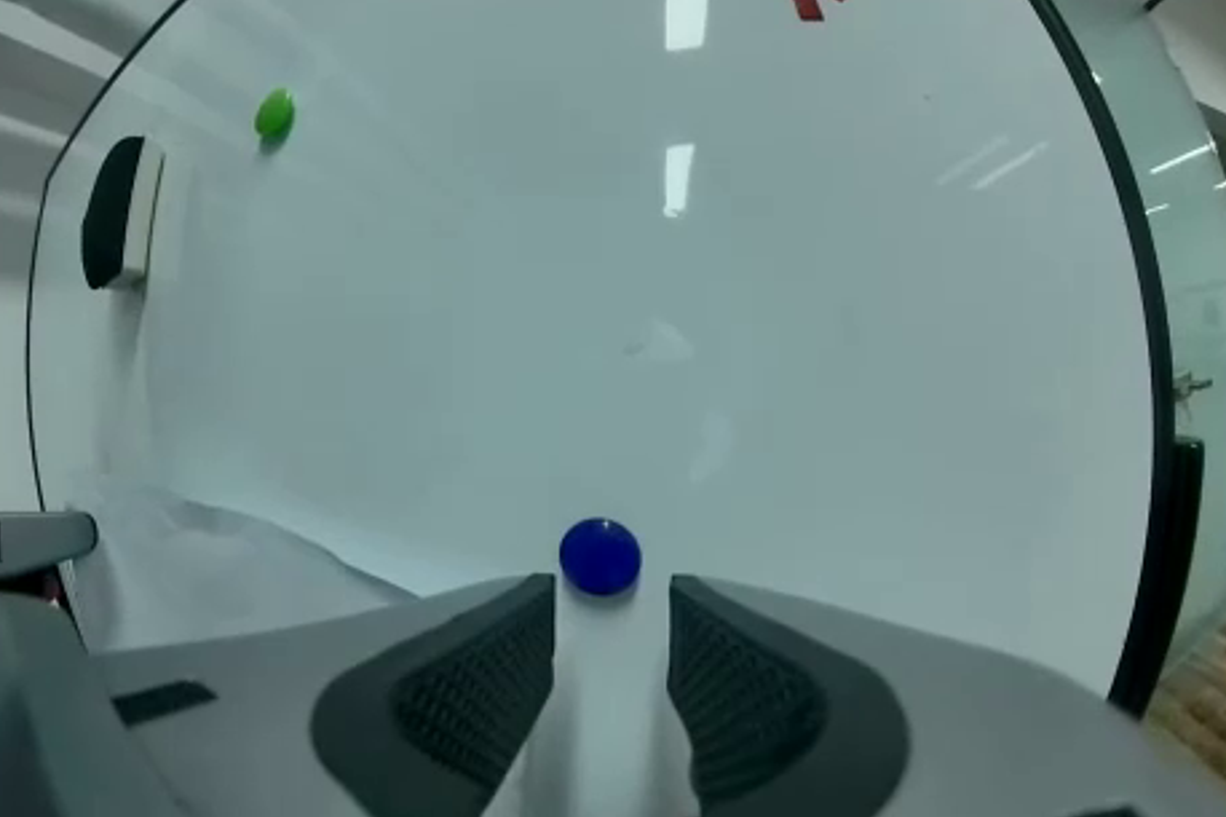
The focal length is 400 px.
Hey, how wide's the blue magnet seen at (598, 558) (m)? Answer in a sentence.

From the image, the width of the blue magnet seen at (598, 558) is estimated at 0.029 m.

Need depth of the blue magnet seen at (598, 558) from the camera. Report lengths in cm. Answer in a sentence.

The camera is separated from the blue magnet seen at (598, 558) by 13.6 cm.

